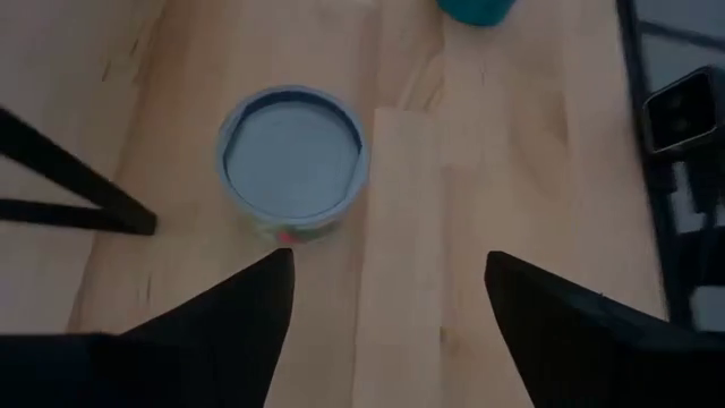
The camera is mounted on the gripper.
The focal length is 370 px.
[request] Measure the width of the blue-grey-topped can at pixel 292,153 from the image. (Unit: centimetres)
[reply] I'd say 6.5 centimetres.
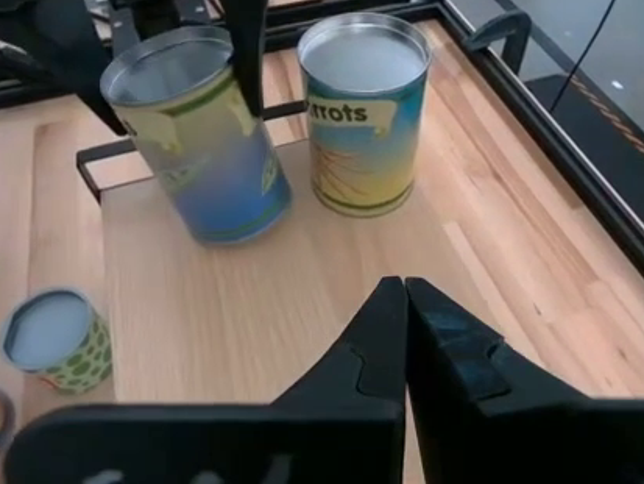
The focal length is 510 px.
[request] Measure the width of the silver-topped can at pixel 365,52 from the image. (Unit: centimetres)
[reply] I'd say 5.7 centimetres.
